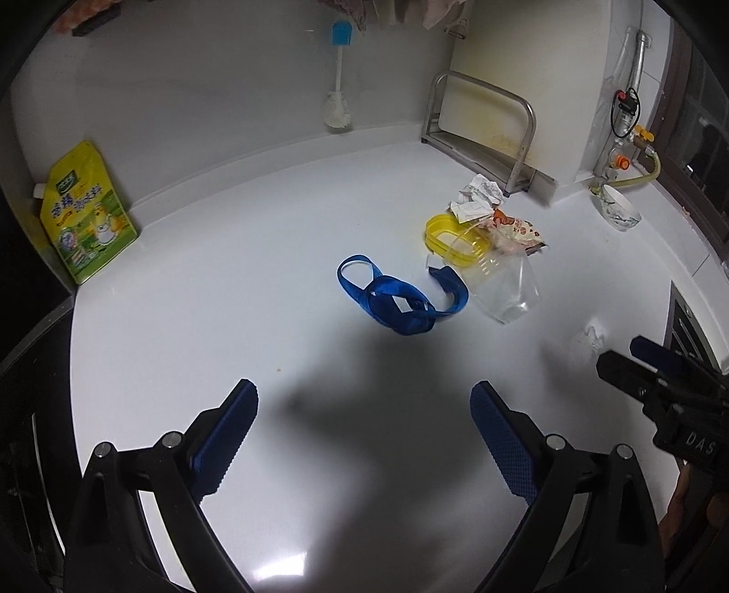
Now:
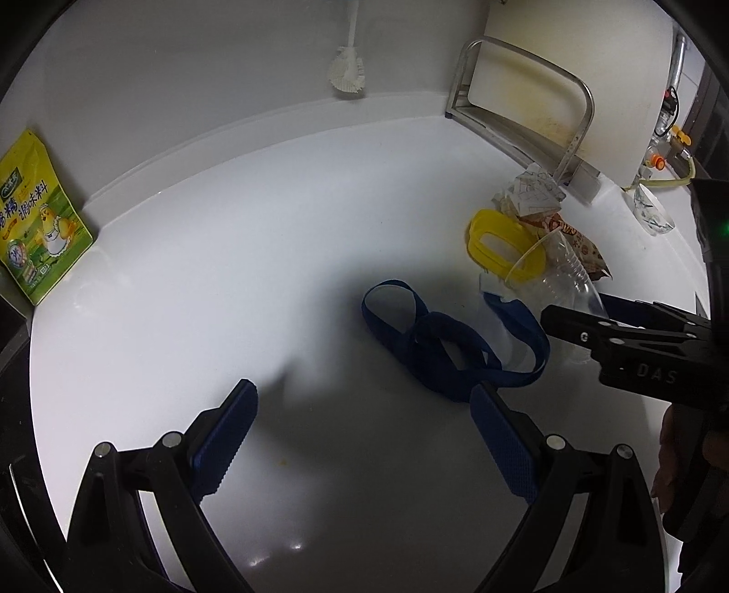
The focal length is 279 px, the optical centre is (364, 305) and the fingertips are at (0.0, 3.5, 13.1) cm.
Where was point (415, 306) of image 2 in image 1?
[373, 271]
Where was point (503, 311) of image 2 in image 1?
[439, 275]
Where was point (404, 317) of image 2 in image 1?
[365, 278]
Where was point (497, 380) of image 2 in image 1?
[426, 315]
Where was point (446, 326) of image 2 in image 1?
[395, 285]
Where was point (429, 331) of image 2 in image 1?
[384, 289]
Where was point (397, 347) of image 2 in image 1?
[359, 296]
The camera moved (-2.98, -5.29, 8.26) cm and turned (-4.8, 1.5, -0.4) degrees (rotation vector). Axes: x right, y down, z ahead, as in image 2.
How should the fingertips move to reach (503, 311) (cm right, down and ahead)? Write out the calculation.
In image 1: (439, 275)
Lens distortion: too large to triangulate
Depth by eye ≈ 17.1 cm
Right of the camera ≈ 9.3 cm
Down from the camera ≈ 0.4 cm
Offset = (right, down, depth) − fingertips = (9.3, 0.4, 17.1) − (0.0, 3.5, 13.1) = (9.3, -3.1, 4.0) cm
Between the fingers? no
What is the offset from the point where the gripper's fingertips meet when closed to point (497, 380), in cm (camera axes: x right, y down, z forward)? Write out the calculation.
In image 1: (426, 315)
Lens distortion: too large to triangulate
Depth by eye ≈ 14.3 cm
Right of the camera ≈ 7.6 cm
Down from the camera ≈ 4.3 cm
Offset = (right, down, depth) − fingertips = (7.6, 4.3, 14.3) − (0.0, 3.5, 13.1) = (7.6, 0.8, 1.2) cm
Between the fingers? no
